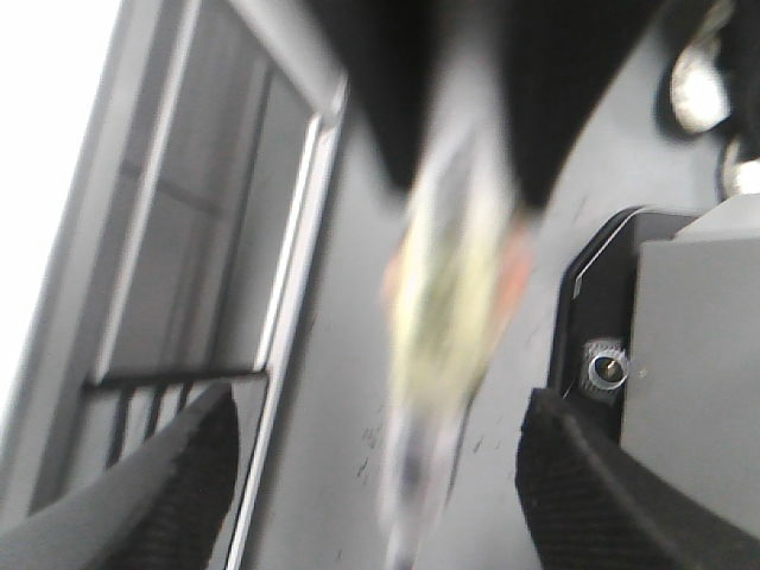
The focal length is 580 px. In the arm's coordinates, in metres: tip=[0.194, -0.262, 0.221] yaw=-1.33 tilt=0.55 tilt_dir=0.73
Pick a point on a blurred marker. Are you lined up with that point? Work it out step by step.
Blurred marker: at (444, 297)
Spot straight below the gripper: (378, 427)
Gap right in the image ≈ 0.015 m
Gap up in the image ≈ 0.025 m
Image right, in the arm's axes = (cos(yaw), sin(yaw)) = (cos(-1.33), sin(-1.33)) = (0.238, -0.971)
Image up, in the arm's axes = (-sin(yaw), cos(yaw)) = (0.971, 0.238)
Move = gap right × image right + gap up × image up = 0.015 × (0.238, -0.971) + 0.025 × (0.971, 0.238) = (0.028, -0.009) m
Target = tip + move = (0.194, -0.262) + (0.028, -0.009) = (0.222, -0.271) m
Length of the move = √(0.028² + (-0.009)²) = 0.029 m
Lined up (within 0.02 m)? 0.029 ≥ 0.02, so no
